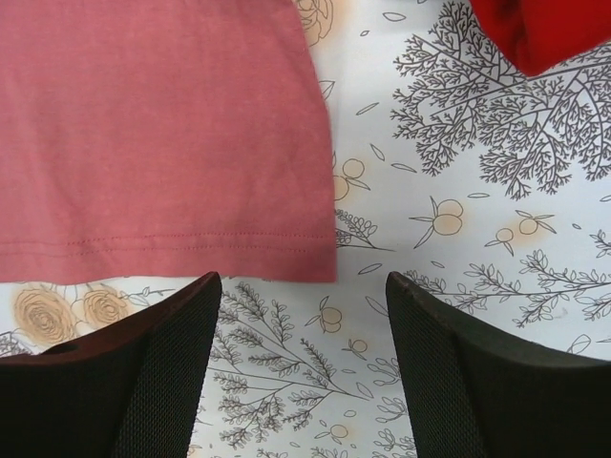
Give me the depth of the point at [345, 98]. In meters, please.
0.142 meters
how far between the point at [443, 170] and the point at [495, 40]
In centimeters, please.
5.2 centimeters
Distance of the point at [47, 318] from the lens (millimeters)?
206 millimeters
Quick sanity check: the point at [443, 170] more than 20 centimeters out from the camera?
nope
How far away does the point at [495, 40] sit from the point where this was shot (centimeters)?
10.0 centimeters
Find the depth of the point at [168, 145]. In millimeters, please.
160 millimeters
